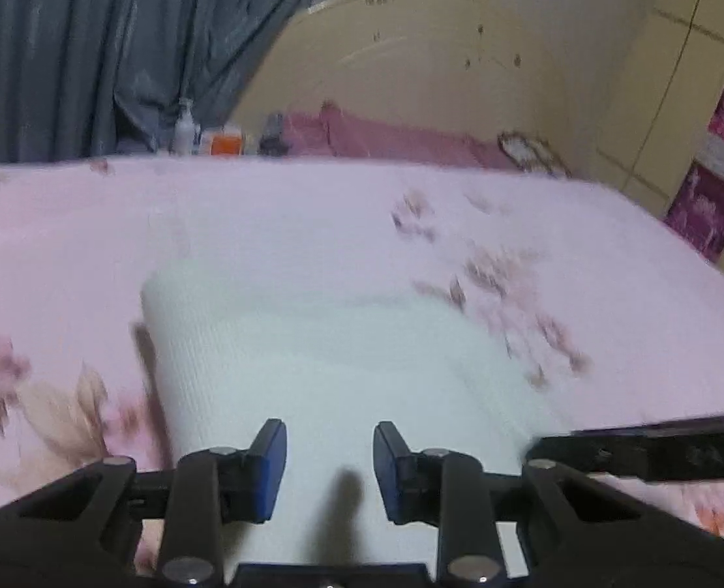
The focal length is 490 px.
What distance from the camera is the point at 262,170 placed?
1.490 ft

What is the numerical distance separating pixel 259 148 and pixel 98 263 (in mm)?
1270

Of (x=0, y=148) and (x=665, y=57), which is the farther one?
(x=665, y=57)

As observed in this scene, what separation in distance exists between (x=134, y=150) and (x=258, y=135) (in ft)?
1.373

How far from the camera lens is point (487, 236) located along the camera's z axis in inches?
19.46

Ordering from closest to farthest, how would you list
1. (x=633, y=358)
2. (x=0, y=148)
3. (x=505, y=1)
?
(x=633, y=358), (x=0, y=148), (x=505, y=1)

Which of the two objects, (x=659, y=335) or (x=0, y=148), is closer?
(x=659, y=335)

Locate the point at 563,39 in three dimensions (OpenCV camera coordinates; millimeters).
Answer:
(928, -1166, 1858)

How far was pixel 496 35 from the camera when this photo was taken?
1.698 m

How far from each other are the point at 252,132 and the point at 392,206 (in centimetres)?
117.4

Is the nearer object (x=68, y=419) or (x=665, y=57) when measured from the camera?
(x=68, y=419)

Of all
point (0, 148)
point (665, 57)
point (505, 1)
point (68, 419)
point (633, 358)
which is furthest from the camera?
point (665, 57)

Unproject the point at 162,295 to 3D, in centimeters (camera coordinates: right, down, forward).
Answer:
(-8.9, 0.0, 20.5)

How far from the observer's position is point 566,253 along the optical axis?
52.4cm

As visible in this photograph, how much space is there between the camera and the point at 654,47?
1996 millimetres

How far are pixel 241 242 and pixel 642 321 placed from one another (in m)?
0.403

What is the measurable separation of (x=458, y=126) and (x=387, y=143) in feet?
1.563

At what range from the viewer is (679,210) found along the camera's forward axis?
205.7 centimetres

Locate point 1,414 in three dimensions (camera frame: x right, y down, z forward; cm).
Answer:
(-16.2, 5.3, 16.9)

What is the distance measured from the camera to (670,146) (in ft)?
6.728

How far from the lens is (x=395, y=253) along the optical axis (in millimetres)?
404

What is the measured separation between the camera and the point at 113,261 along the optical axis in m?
0.281

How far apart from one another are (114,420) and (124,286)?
10.1cm
